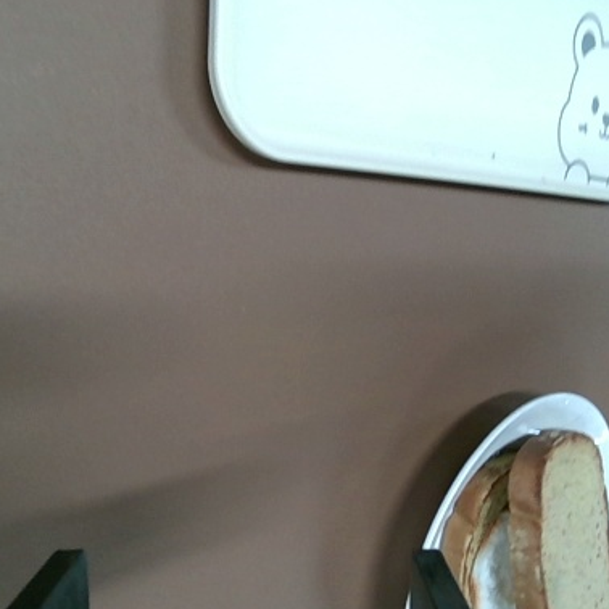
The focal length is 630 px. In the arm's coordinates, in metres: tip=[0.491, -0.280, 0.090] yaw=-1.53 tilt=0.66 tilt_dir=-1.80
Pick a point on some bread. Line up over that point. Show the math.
Bread: at (564, 592)
Spot straight below the gripper: (112, 450)
Error right in the image ≈ 0.227 m
Error up in the image ≈ -0.131 m
Image right, in the arm's axes = (cos(yaw), sin(yaw)) = (cos(-1.53), sin(-1.53)) = (0.041, -0.999)
Image up, in the arm's axes = (-sin(yaw), cos(yaw)) = (0.999, 0.041)
Move = error right · image right + error up · image up = 0.227 · (0.041, -0.999) + (-0.131) · (0.999, 0.041) = (-0.122, -0.232) m
Goal = tip + move = (0.491, -0.280) + (-0.122, -0.232) = (0.369, -0.512) m
Length of the move = √((-0.122)² + (-0.232)²) = 0.262 m
Lined up already (within 0.02 m)? 0.262 ≥ 0.02, so no
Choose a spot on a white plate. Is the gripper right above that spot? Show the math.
White plate: at (553, 411)
Spot straight below the gripper: (112, 450)
Error right in the image ≈ 0.263 m
Error up in the image ≈ -0.044 m, after correcting for the viewing angle (in raw pixels, the point is above the landing spot)
Image right, in the arm's axes = (cos(yaw), sin(yaw)) = (cos(-1.53), sin(-1.53)) = (0.041, -0.999)
Image up, in the arm's axes = (-sin(yaw), cos(yaw)) = (0.999, 0.041)
Move = error right · image right + error up · image up = 0.263 · (0.041, -0.999) + (-0.044) · (0.999, 0.041) = (-0.033, -0.265) m
Goal = tip + move = (0.491, -0.280) + (-0.033, -0.265) = (0.458, -0.545) m
Length of the move = √((-0.033)² + (-0.265)²) = 0.267 m
Lined up (within 0.02 m)? 0.267 ≥ 0.02, so no
